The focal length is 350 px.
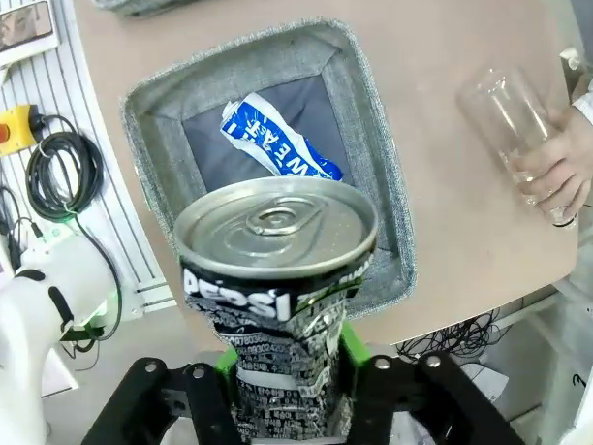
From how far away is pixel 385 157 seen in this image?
31.8 centimetres

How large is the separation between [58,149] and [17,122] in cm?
9.2

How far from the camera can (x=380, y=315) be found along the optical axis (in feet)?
1.454

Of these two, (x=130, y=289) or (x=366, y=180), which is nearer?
(x=366, y=180)

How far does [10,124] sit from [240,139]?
439 mm

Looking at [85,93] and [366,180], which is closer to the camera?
[366,180]

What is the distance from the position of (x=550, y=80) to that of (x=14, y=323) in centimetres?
75.4

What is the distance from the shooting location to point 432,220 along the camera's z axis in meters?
0.407

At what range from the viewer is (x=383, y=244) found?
15.30 inches

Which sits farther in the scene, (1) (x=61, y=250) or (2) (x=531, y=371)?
(2) (x=531, y=371)

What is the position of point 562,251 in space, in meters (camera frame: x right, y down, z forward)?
(0.412, 0.043, 0.428)

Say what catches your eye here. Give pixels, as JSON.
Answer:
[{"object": "dented black printed can", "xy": [278, 289]}]

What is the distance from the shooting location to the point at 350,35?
0.265 metres

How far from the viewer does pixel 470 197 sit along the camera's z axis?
1.309 ft

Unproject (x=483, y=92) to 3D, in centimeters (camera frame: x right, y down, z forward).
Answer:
(22.5, -15.7, 36.0)

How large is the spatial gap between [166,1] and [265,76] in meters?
0.136

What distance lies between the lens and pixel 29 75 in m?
0.449

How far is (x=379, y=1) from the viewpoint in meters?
0.330
